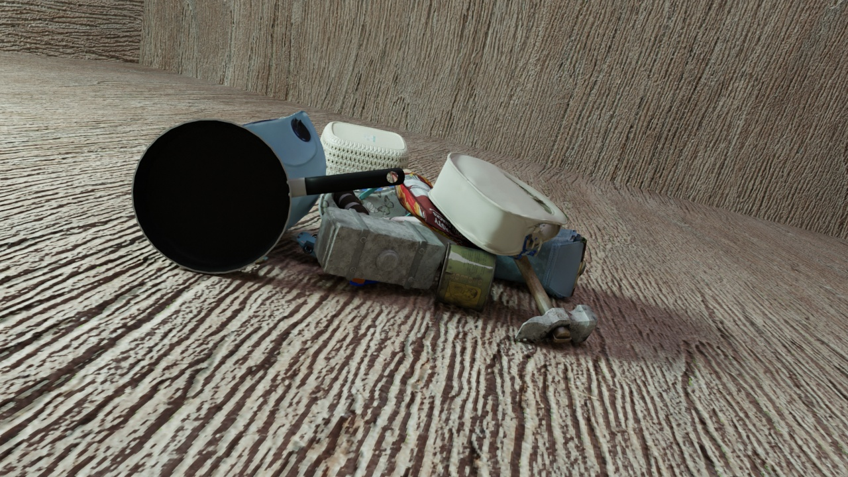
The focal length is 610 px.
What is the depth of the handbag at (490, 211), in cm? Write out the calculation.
Edge pixels: (441, 169), (554, 236)
Actual size ≈ 20.4 cm
Size in pixels = √((554 - 441)² + (236 - 169)²) = 131 px
Distance = focal length × actual size / size in pixels = 610 × 20.4 / 131 = 95.0 cm
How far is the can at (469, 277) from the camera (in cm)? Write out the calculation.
Edge pixels: (473, 248), (459, 306)
Actual size ≈ 8.8 cm
Size in pixels = √((473 - 459)² + (306 - 248)²) = 60 px
Distance = focal length × actual size / size in pixels = 610 × 8.8 / 60 = 89.5 cm
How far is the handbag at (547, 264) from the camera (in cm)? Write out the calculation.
Edge pixels: (495, 263), (584, 264)
Actual size ≈ 15.7 cm
Size in pixels = √((584 - 495)² + (264 - 263)²) = 89 px
Distance = focal length × actual size / size in pixels = 610 × 15.7 / 89 = 107.6 cm
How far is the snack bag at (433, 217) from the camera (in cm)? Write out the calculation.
Edge pixels: (404, 175), (476, 247)
Actual size ≈ 16.4 cm
Size in pixels = √((476 - 404)² + (247 - 175)²) = 102 px
Distance = focal length × actual size / size in pixels = 610 × 16.4 / 102 = 98.1 cm
